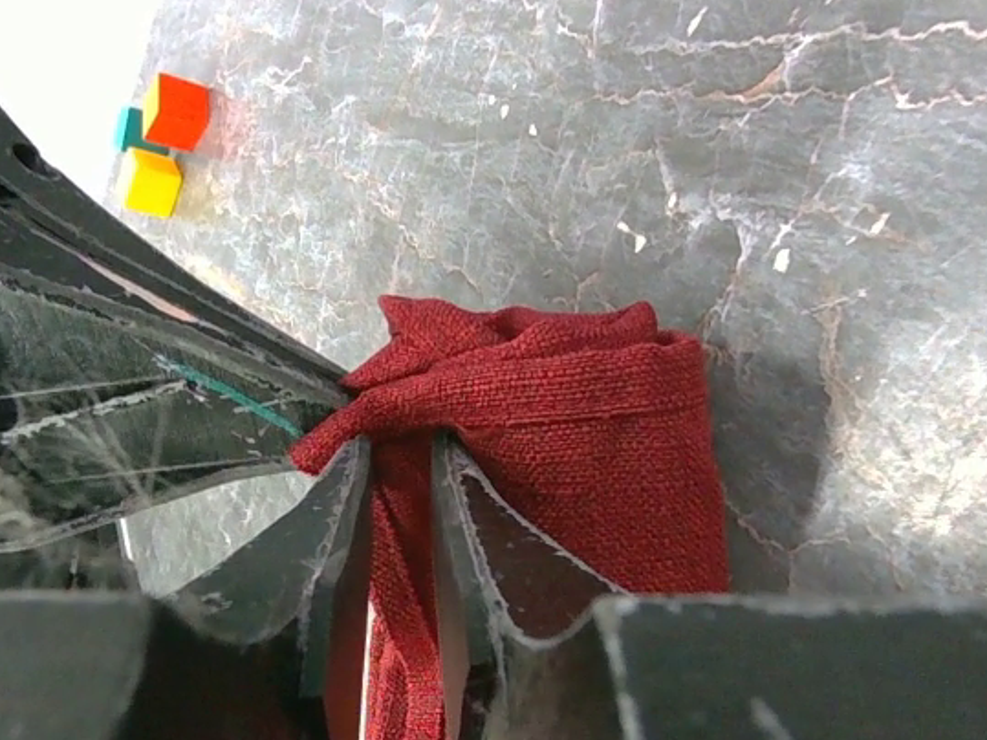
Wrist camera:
Question: From where this photo was taken, how far away is the red napkin @ [566, 391]?
Answer: Roughly 127 mm.

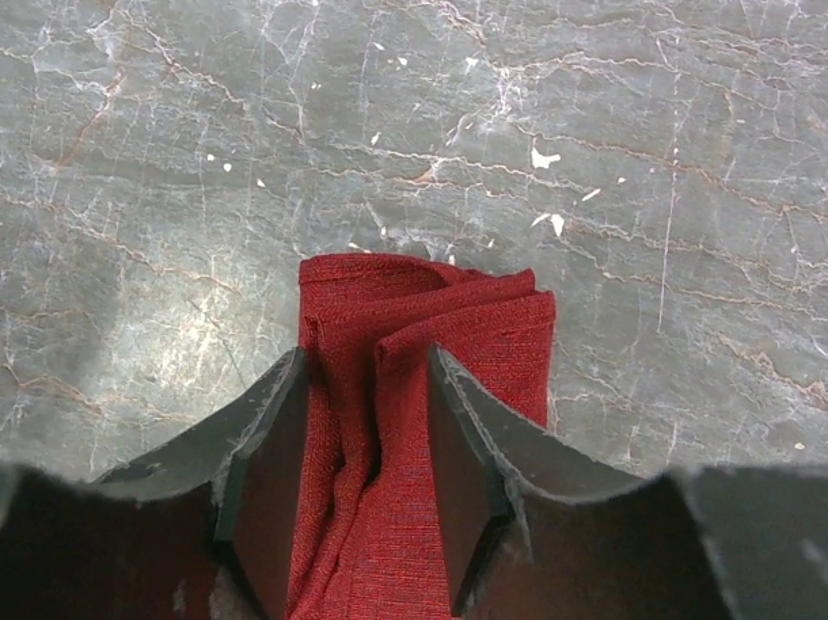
Question: From where this photo was taken, how far away is the red napkin @ [386, 304]?
Answer: Roughly 189 mm.

